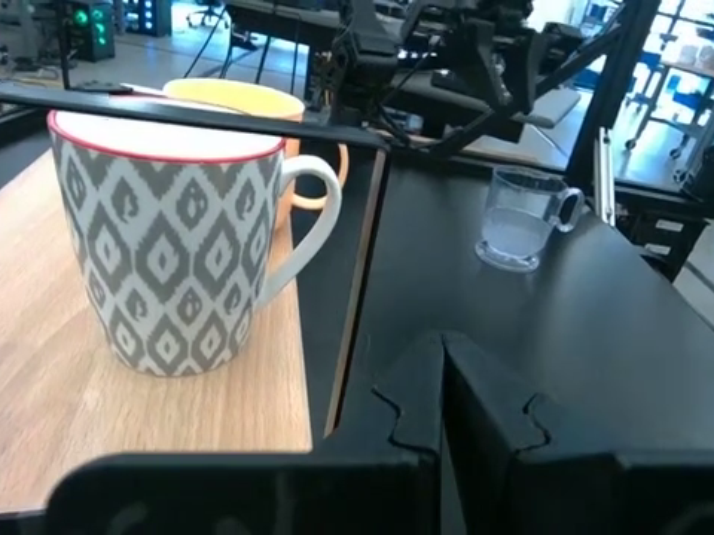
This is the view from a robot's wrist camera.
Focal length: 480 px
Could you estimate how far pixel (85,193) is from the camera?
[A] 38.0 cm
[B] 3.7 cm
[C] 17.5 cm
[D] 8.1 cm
C
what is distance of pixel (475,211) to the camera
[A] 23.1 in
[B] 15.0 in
A
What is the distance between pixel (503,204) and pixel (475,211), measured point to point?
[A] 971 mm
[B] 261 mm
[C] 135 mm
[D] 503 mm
C
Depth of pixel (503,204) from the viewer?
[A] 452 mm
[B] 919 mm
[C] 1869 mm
A
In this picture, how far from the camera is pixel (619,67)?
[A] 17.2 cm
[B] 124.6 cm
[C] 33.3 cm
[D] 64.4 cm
D
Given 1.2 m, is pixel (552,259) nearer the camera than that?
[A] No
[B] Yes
B
